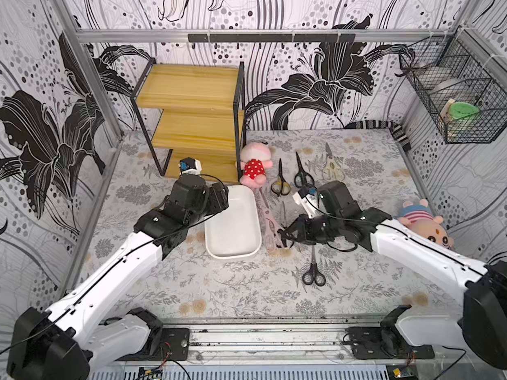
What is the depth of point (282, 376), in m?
0.709
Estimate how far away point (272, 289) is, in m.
0.843
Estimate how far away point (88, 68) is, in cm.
100.9
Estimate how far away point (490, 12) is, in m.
0.829
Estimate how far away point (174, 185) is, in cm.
58.7
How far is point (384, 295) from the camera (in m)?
0.828
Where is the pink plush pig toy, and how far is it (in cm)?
(255, 157), 107.5 cm
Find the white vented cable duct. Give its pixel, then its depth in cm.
(349, 374), 71.1 cm
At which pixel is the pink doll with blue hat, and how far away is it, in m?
(419, 218), 0.913 m
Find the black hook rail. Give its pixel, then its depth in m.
(192, 37), 0.919 m
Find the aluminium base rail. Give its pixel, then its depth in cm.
(207, 343), 76.8 cm
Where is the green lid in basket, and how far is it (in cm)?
(459, 109), 81.2 cm
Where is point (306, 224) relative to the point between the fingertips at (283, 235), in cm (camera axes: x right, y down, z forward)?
4.6, -4.9, -8.4
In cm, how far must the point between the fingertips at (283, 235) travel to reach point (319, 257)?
17.4
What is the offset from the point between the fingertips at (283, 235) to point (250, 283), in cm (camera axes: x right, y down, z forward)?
-8.9, 14.7, 4.4
